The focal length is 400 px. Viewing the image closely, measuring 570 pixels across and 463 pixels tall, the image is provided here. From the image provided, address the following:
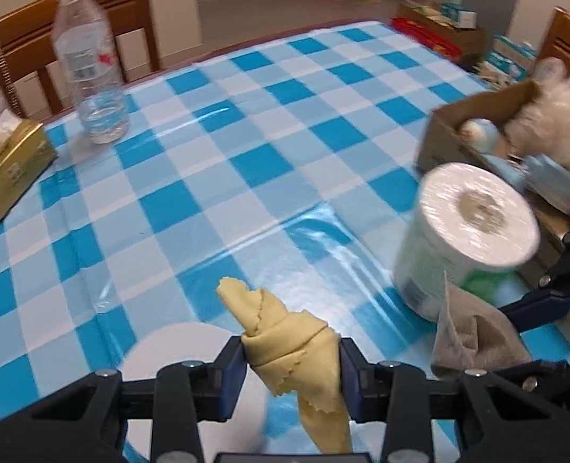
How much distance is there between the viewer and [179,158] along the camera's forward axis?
0.439m

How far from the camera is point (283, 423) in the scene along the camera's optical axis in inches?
10.50

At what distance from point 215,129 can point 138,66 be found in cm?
176.6

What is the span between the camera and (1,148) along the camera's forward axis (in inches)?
14.90

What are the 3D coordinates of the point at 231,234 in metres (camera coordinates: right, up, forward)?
(-0.051, -0.003, 0.373)

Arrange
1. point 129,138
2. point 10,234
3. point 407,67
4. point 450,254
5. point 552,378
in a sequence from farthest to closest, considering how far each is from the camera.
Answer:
point 407,67 > point 129,138 > point 10,234 > point 450,254 > point 552,378

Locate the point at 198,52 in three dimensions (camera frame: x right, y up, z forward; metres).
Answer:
(-0.494, 1.026, 2.048)

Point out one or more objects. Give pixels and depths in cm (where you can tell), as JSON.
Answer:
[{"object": "water bottle", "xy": [87, 62]}, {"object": "gold tissue pack", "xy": [0, 167], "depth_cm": 36.6}, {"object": "counter", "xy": [243, 120], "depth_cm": 48.0}, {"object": "cardboard box", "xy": [462, 115], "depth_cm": 40.3}, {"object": "yellow cloth", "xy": [291, 347], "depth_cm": 13.6}]

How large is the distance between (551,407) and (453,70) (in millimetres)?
653

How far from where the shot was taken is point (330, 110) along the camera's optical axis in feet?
1.629

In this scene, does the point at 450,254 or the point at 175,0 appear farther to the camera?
the point at 175,0

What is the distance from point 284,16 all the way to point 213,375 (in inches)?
111.22

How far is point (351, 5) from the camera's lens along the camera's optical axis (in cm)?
264.8

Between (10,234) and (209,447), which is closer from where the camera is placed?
(209,447)

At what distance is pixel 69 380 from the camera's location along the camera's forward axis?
279 millimetres

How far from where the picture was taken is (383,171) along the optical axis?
0.427 metres

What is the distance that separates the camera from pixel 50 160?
0.436 m

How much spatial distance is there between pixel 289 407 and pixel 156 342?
11.3 centimetres
